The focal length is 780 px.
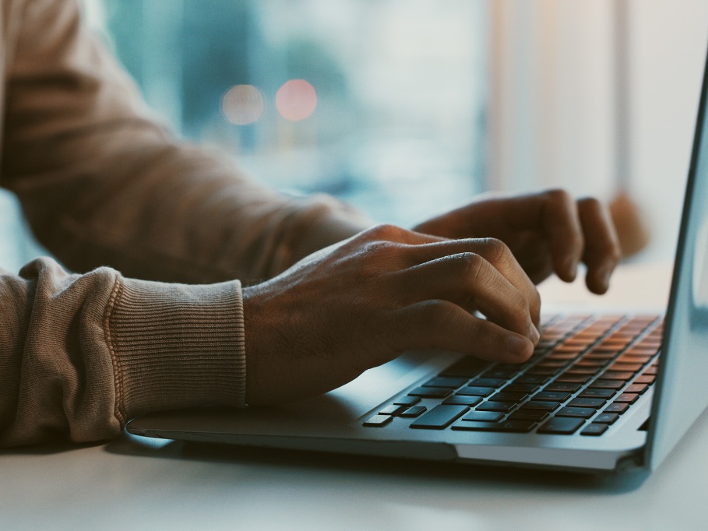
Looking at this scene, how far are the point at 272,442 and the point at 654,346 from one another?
343 mm

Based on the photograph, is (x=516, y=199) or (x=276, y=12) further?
(x=276, y=12)

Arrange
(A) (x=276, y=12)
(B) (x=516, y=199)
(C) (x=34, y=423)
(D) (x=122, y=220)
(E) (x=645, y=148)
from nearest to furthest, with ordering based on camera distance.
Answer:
(C) (x=34, y=423)
(B) (x=516, y=199)
(D) (x=122, y=220)
(E) (x=645, y=148)
(A) (x=276, y=12)

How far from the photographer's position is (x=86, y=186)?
3.15 ft

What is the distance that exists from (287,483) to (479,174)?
127 inches

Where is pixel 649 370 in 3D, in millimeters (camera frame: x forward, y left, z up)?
(526, -201, -72)

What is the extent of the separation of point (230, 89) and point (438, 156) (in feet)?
3.92

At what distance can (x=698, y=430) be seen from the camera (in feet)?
1.53

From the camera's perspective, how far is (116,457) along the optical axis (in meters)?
0.45

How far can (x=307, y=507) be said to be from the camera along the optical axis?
37 centimetres

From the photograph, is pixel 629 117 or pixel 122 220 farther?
pixel 629 117

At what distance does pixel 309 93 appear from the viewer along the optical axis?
4.21m

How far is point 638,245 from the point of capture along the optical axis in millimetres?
2560

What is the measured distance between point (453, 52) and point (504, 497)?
3.94m

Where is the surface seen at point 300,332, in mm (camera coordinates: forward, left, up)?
(474, 33, -41)

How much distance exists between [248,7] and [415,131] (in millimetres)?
1105

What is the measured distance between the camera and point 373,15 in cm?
410

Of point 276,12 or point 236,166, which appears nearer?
point 236,166

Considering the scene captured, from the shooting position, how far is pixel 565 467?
0.36m

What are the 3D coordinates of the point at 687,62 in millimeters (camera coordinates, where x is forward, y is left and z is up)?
(2527, -1085, 660)

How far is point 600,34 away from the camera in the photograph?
266cm

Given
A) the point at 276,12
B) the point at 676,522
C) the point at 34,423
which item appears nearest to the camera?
the point at 676,522

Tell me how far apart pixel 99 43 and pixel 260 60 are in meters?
2.99
